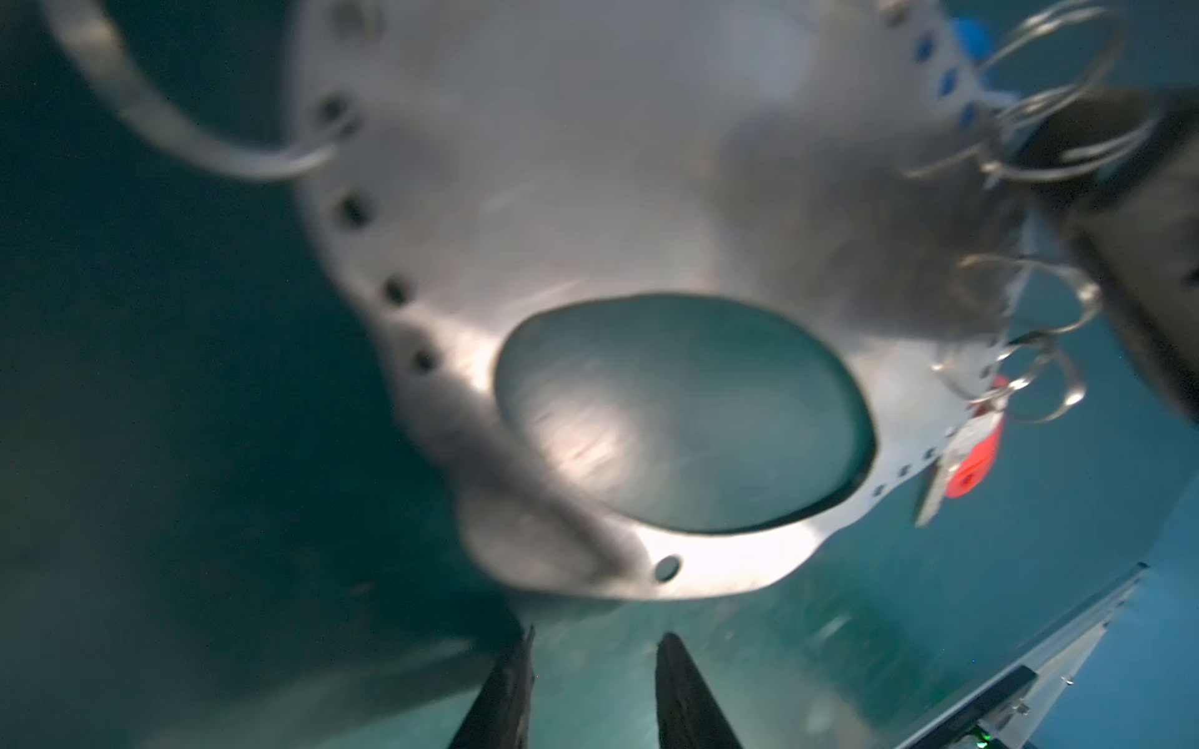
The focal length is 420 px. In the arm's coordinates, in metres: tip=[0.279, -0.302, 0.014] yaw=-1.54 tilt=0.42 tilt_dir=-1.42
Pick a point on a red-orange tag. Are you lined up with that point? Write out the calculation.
Red-orange tag: pixel (973, 458)
Spot straight below the gripper: (576, 635)
Error right in the image ≈ 0.154 m
Error up in the image ≈ 0.011 m
Image right, in the arm's axes = (cos(yaw), sin(yaw)) = (cos(-1.54), sin(-1.54)) = (0.031, -1.000)
Image up, in the arm's axes = (-sin(yaw), cos(yaw)) = (1.000, 0.031)
Move = error right * image right + error up * image up = 0.154 * (0.031, -1.000) + 0.011 * (1.000, 0.031) = (0.016, -0.154) m
Target = tip + move = (0.279, -0.302) + (0.016, -0.154) = (0.295, -0.456) m
Distance to move = sqrt(0.016^2 + (-0.154)^2) = 0.155 m
Lined up (within 0.02 m)? 0.155 >= 0.02, so no
